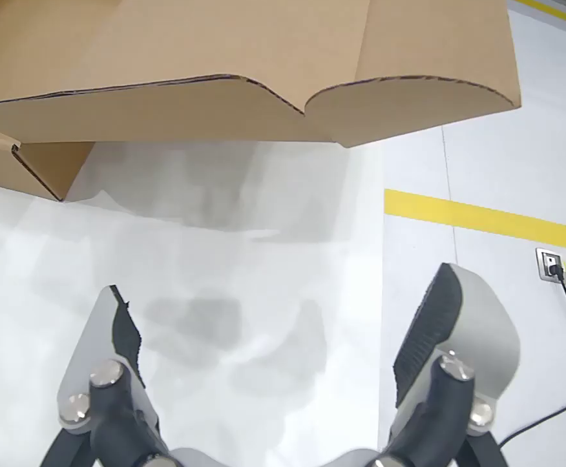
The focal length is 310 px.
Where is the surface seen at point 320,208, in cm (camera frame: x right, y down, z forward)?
(3.3, -2.0, 28.4)

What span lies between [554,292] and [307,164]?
1040 mm

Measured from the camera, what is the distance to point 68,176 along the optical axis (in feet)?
0.84

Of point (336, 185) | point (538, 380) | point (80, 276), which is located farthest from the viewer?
point (538, 380)

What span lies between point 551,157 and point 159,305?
1.43m

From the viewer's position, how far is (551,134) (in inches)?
44.65

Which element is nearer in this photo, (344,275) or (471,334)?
(471,334)

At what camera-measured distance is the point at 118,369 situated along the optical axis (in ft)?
0.26

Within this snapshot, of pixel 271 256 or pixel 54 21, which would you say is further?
pixel 54 21

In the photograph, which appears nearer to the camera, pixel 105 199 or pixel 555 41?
pixel 105 199

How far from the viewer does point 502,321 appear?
0.08m

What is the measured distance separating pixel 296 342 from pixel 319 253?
7.6 cm

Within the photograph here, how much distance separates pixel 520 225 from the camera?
974mm

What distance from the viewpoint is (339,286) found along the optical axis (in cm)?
25.5

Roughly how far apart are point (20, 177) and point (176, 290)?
0.14m

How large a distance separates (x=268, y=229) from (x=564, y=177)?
131.9 cm

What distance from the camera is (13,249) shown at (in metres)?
0.23

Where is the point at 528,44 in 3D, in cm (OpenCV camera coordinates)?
(111.9, -86.5, 134.1)

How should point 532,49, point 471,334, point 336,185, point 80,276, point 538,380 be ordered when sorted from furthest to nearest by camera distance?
point 532,49
point 538,380
point 336,185
point 80,276
point 471,334

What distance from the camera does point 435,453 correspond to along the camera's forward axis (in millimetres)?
59

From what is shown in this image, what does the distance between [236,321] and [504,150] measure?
4.055 ft

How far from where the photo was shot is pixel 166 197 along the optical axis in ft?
0.89

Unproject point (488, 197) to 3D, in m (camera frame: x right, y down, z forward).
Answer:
(0.677, -0.116, 0.992)
